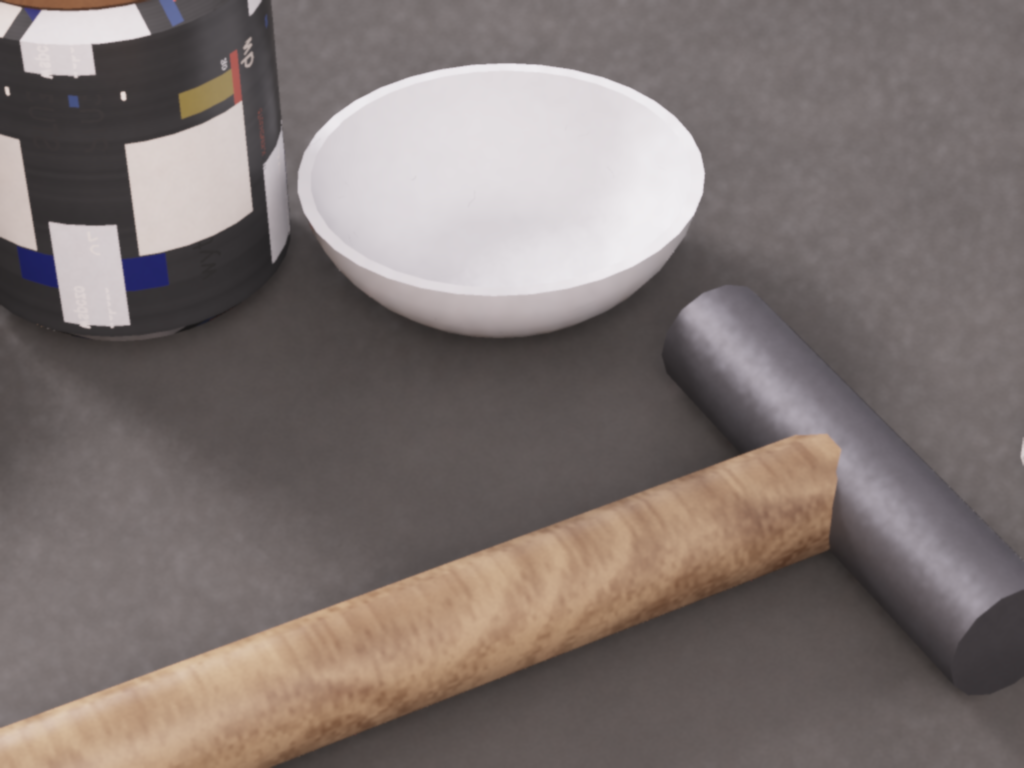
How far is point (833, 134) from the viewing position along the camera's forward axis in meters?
0.667

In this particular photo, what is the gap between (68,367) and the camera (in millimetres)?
598

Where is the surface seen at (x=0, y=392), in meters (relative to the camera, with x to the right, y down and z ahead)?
(-0.116, 0.002, 0.592)

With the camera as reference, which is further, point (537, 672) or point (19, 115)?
point (19, 115)

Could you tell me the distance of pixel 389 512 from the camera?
21.96 inches

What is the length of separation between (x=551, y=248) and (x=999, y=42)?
0.155 meters

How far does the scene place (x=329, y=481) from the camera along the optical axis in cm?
56.6

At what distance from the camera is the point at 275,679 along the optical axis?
486mm

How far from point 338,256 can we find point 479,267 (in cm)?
4.7

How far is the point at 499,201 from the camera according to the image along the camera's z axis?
2.096 feet

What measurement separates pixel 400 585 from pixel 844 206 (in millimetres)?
191

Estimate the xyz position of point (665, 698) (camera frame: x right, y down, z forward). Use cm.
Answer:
(3.0, 6.2, 51.4)

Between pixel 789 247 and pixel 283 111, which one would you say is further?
pixel 283 111

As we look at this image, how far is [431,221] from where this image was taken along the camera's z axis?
0.633 meters

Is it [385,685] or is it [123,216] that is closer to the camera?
[385,685]

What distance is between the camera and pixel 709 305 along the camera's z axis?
570 mm

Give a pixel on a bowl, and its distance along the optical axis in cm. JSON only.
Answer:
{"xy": [501, 196], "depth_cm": 63.9}

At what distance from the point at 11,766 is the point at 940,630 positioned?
0.581ft
